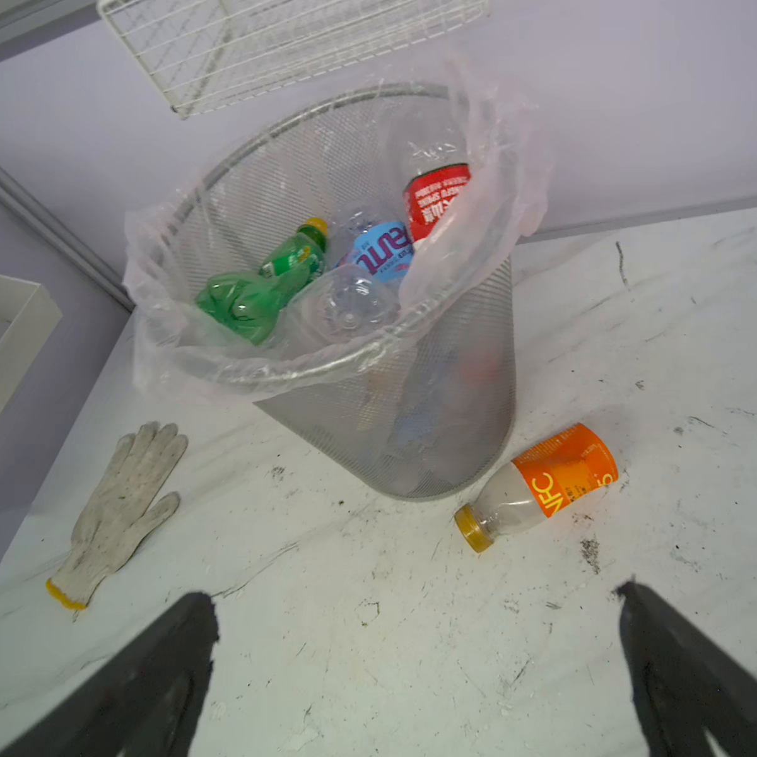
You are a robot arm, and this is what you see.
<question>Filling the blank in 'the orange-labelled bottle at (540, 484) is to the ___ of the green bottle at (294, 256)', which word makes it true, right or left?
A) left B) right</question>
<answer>B</answer>
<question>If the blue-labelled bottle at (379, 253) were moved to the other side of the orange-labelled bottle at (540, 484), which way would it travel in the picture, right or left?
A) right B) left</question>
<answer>A</answer>
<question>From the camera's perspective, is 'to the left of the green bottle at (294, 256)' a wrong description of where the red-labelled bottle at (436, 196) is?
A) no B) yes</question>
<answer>B</answer>
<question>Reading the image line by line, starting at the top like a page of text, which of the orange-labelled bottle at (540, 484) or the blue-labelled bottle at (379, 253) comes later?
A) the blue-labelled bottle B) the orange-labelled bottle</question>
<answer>B</answer>
